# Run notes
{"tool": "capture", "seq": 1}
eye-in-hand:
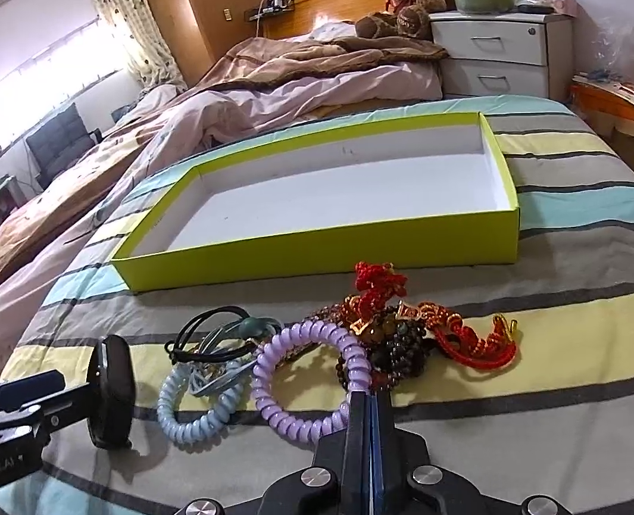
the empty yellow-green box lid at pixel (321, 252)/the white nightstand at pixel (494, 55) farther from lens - The white nightstand
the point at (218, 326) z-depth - 208 millimeters
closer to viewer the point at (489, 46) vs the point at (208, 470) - The point at (208, 470)
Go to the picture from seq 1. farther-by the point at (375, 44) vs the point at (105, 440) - 1040 millimeters
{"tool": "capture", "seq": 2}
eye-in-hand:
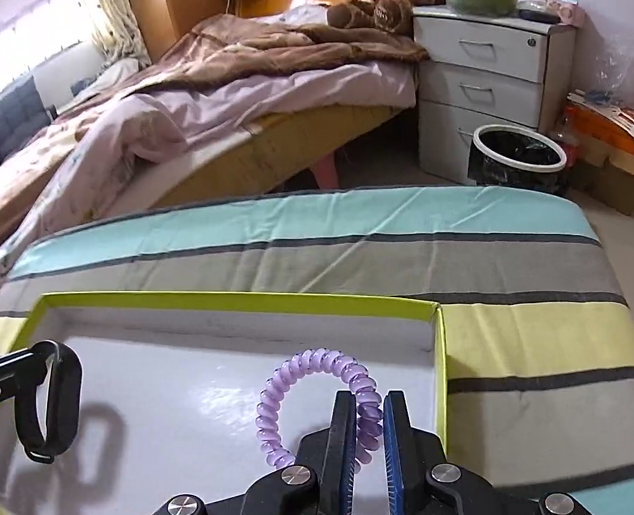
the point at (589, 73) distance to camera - 876 millimeters
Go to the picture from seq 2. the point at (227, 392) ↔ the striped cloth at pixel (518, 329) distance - 152 millimeters
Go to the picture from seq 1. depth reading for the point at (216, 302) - 226 millimeters
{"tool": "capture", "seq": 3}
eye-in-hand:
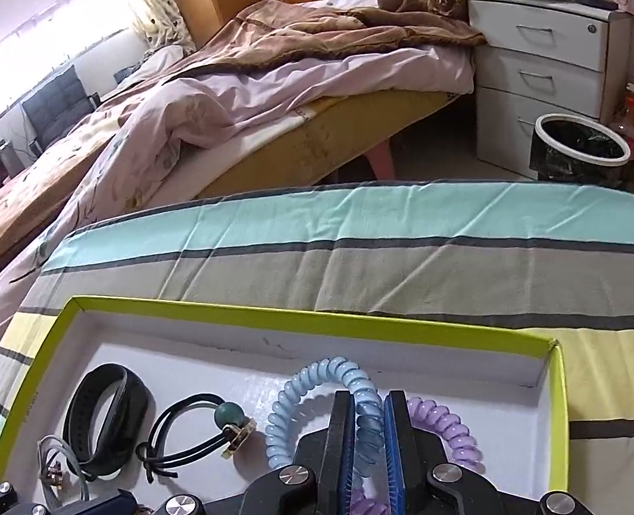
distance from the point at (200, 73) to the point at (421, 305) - 768 millimeters
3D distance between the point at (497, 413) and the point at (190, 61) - 2074 millimeters
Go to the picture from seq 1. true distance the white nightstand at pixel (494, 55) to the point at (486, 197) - 1049 millimeters
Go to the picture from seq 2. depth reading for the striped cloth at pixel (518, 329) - 164 millimeters
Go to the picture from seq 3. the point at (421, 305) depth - 168 millimeters
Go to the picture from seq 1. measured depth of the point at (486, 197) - 223 millimeters
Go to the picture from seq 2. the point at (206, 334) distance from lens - 197 millimeters
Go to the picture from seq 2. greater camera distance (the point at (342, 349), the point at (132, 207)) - The point at (132, 207)
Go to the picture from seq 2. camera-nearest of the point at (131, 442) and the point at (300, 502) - The point at (300, 502)
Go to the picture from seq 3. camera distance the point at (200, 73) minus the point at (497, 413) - 597 millimeters
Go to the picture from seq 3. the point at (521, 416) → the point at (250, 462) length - 112 millimeters
